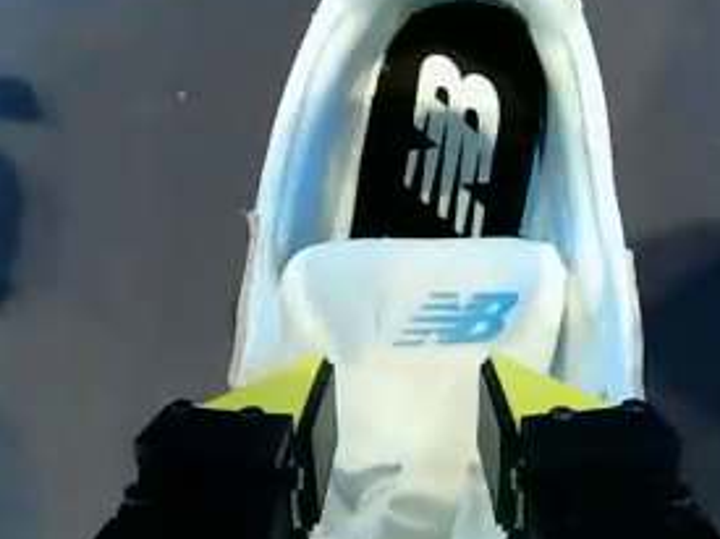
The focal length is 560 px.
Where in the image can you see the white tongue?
[428,304]

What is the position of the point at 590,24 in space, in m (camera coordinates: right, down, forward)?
(0.095, -0.098, 0.197)

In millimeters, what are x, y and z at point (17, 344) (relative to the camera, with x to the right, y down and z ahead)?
(-186, 50, 260)

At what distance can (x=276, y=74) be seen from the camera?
0.728 ft

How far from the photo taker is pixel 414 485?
0.132 meters

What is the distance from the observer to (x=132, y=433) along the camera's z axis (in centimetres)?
25.1

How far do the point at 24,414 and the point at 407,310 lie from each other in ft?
0.840

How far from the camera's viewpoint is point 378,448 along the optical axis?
0.130 m

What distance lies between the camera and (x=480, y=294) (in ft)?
0.400

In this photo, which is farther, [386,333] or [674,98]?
[674,98]

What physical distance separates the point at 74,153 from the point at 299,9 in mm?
131

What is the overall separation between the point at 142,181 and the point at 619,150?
0.678ft

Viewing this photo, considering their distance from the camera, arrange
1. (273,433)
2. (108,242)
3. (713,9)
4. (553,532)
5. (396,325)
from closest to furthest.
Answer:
(553,532) → (273,433) → (396,325) → (713,9) → (108,242)

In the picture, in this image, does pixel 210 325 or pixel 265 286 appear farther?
pixel 210 325

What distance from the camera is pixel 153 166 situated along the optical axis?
0.236 meters

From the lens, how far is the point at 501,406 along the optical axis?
10.1 cm

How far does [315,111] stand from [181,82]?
12.3 cm

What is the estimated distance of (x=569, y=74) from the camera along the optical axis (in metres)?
0.118
